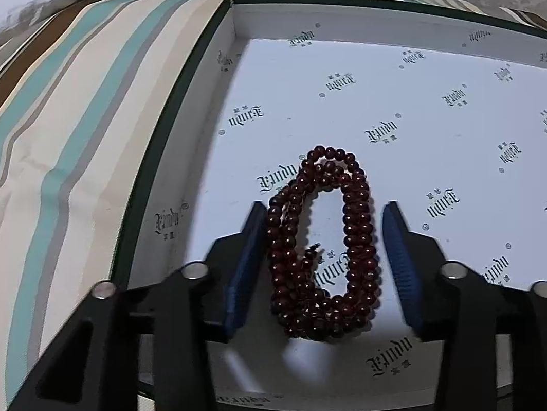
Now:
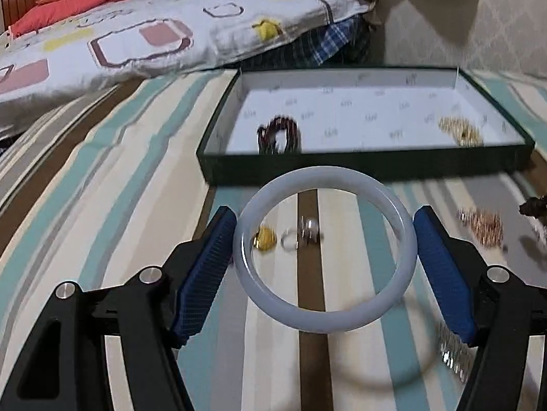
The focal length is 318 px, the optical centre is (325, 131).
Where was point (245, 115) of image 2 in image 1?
[236, 116]
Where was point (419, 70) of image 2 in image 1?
out of view
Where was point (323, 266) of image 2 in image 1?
out of view
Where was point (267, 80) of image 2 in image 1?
[288, 19]
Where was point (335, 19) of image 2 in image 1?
out of view
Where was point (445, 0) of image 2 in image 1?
out of view
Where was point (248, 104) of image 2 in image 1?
[244, 79]
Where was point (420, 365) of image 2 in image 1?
out of view
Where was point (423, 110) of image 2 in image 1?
out of view
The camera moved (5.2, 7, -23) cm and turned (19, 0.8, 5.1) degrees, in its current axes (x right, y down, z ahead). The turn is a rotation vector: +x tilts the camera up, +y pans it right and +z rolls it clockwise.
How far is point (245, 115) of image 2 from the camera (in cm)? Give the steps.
Same point in image 1: (236, 116)
Lens distortion: small
With the camera's turn undone = (236, 116) rotated by (-19, -0.8, -5.1) degrees = (231, 233)
Disparity in y = 233 − 115 = 118 px
Pixels from centre = 233 − 131 = 102 px
Depth = (focal length × move down − pixels from centre × move ahead) / disparity = (318 × 7 − 102 × (-23)) / 118 = (2226 − (-2346)) / 118 = 4572 / 118 = 38.7 cm
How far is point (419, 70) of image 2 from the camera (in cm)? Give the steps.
Same point in image 1: out of view, so can't triangulate
Depth by eye ≈ 44.8 cm
